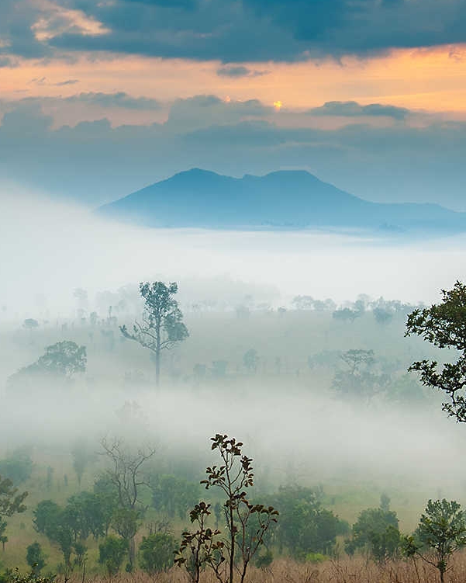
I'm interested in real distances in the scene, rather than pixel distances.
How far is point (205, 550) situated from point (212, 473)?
1362 mm

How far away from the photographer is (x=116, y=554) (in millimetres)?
51419

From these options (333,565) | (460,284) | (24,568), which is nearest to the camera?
(460,284)

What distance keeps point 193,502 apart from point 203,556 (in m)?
62.6

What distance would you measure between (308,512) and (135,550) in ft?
53.5

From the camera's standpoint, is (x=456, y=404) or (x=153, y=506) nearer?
(x=456, y=404)

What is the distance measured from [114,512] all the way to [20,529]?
1377cm

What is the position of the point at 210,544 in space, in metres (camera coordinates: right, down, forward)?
(-0.41, 4.61, 12.50)

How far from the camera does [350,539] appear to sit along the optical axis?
198 feet

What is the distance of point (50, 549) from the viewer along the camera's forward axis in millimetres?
61205

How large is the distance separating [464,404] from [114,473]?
6173cm

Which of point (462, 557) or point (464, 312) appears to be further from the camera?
point (462, 557)

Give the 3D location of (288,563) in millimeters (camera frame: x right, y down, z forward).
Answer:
(3840, 18618, 46925)

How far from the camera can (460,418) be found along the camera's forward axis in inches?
737

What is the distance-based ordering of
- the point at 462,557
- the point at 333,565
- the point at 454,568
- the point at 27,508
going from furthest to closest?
the point at 27,508 > the point at 462,557 > the point at 333,565 > the point at 454,568

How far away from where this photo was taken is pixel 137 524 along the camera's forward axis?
207ft

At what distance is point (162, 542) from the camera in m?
47.5

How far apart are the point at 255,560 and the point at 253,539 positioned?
4110 centimetres

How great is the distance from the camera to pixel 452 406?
18999 mm

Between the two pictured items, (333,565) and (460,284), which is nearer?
(460,284)

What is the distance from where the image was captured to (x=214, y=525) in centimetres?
7373

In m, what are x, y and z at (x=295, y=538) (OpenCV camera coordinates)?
(5.56, 21.74, 60.38)

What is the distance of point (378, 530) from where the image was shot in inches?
2397
